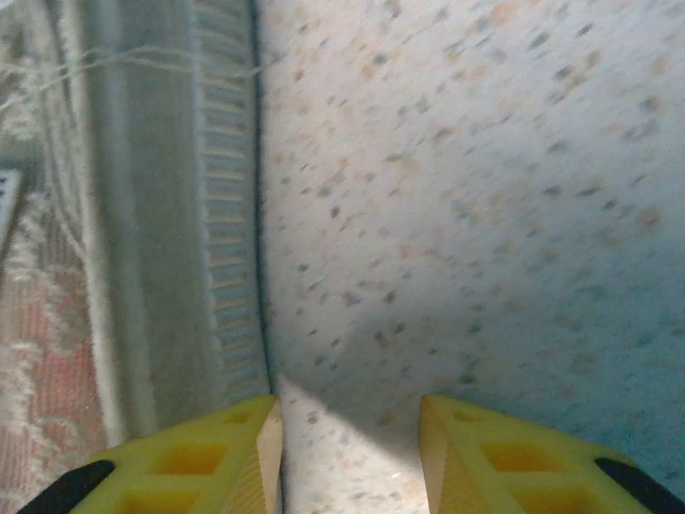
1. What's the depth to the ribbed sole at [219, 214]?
Roughly 10.2 cm
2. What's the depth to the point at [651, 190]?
Roughly 7.3 cm
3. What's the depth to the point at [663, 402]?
Roughly 7.5 cm
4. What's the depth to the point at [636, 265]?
Roughly 7.5 cm
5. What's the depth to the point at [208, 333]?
Roughly 10.3 cm
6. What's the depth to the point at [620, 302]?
Roughly 7.7 cm
